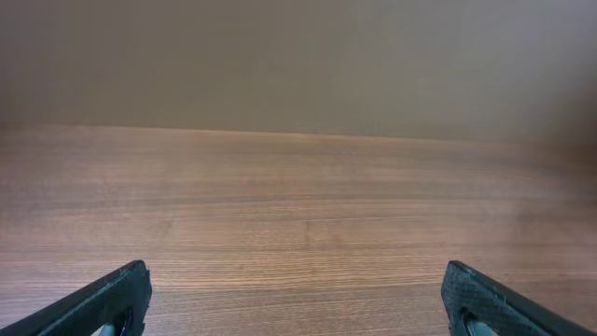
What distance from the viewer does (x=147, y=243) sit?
327 millimetres

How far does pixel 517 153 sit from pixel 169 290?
2.355ft

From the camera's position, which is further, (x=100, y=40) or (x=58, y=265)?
(x=100, y=40)

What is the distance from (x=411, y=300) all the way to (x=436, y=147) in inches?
16.39

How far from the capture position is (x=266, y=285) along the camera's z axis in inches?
11.69

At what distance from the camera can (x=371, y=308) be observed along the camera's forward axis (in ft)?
0.938

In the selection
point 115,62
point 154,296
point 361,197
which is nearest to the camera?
point 154,296

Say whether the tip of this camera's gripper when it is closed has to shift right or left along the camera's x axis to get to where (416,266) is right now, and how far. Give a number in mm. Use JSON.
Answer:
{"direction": "right", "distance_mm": 132}

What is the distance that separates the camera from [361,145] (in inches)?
23.81

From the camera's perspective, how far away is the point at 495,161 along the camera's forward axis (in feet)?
1.981

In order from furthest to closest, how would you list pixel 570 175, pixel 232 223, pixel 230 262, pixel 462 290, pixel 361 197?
1. pixel 570 175
2. pixel 361 197
3. pixel 232 223
4. pixel 230 262
5. pixel 462 290

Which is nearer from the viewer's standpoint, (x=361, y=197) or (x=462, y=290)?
(x=462, y=290)

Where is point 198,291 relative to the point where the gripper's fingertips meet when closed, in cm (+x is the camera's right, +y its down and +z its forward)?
(-9.4, 8.1, 18.7)

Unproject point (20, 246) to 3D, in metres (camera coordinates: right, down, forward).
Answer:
(-0.284, 0.079, 0.306)

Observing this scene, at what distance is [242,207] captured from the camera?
1.308 ft

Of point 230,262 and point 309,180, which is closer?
point 230,262

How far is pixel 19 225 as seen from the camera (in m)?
0.331

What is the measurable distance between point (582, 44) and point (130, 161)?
0.854 m

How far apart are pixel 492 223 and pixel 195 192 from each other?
0.417 metres

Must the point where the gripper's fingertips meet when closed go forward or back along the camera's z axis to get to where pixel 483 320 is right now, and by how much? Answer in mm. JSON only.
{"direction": "back", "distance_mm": 20}

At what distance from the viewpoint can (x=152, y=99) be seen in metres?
0.549

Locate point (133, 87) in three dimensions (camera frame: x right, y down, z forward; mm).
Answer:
(-293, -144, 532)

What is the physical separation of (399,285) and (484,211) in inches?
8.84

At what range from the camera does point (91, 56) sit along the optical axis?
49.7cm

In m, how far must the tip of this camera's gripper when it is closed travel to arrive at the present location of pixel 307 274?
0.230

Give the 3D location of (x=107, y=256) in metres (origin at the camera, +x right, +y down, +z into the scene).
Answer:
(-0.196, 0.089, 0.307)

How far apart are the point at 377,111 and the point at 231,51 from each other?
302 mm
